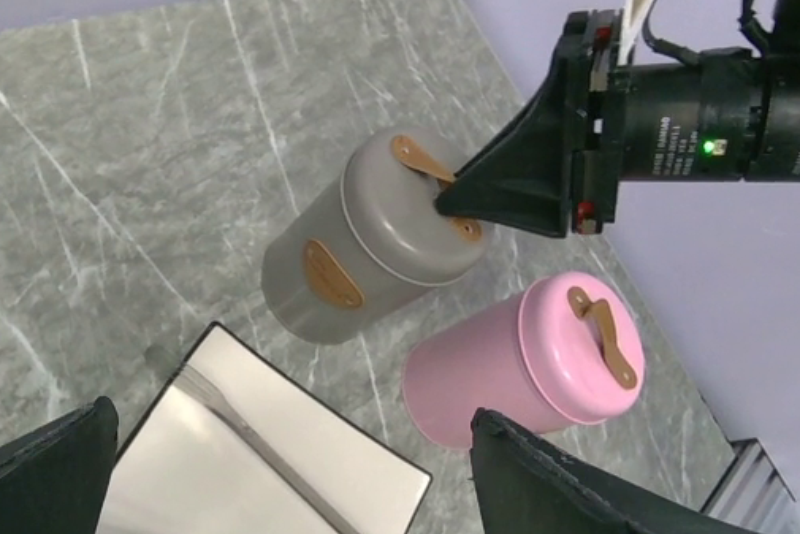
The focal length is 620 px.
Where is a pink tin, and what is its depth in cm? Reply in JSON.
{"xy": [552, 357], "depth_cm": 40.4}
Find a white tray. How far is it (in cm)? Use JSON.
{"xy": [194, 499], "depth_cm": 41.9}
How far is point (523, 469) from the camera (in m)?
0.111
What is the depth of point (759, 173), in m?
0.286
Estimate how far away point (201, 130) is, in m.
0.520
